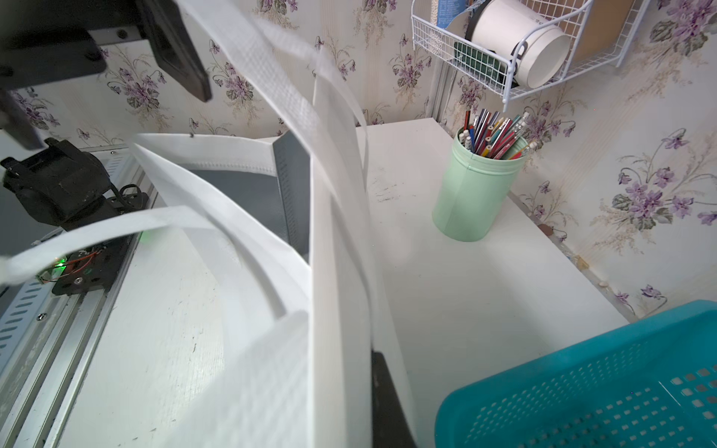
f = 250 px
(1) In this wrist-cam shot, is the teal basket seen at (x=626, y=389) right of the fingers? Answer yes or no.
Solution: yes
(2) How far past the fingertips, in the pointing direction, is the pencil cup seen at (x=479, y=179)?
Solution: 11.3 inches
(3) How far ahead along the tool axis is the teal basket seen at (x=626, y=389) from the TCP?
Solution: 4.8 inches
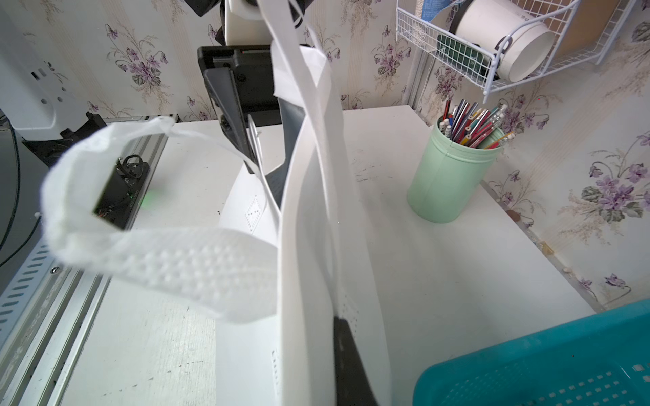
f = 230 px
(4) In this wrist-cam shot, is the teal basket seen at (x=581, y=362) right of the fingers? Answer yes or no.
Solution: yes
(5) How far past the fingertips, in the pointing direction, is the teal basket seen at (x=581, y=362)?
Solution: 4.0 inches
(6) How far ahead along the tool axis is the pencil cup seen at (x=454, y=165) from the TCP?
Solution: 10.8 inches
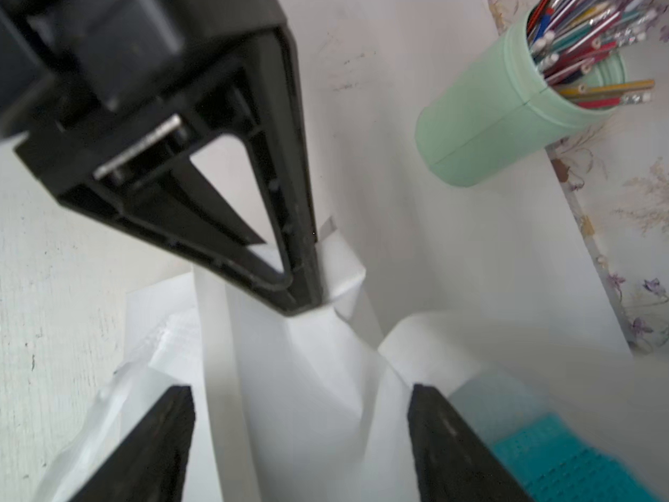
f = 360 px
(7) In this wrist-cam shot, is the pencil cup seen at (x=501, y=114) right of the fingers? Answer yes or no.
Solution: yes
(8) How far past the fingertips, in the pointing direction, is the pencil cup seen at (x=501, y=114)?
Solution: 9.9 inches
